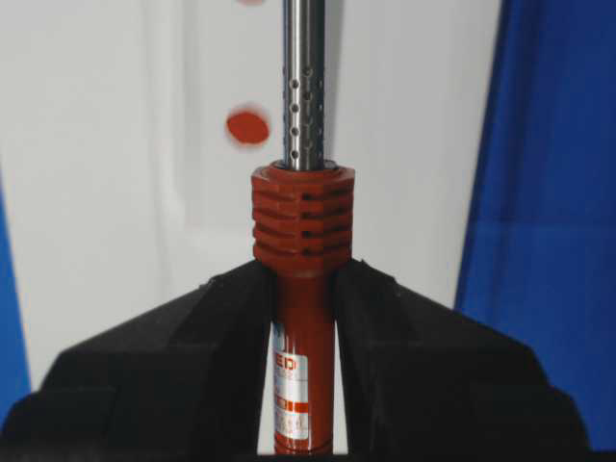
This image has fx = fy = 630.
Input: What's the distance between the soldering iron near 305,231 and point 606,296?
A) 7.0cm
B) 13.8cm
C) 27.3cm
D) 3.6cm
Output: C) 27.3cm
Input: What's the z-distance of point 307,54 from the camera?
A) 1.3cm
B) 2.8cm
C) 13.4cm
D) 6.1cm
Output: C) 13.4cm
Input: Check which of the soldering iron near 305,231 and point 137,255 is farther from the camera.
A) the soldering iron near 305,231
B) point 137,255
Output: B) point 137,255
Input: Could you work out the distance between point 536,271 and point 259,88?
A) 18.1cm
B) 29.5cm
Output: A) 18.1cm
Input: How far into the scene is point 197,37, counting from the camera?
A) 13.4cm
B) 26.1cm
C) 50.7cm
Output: B) 26.1cm
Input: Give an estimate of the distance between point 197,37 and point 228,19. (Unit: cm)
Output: 1.5cm
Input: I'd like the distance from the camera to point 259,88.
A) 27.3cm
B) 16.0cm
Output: A) 27.3cm
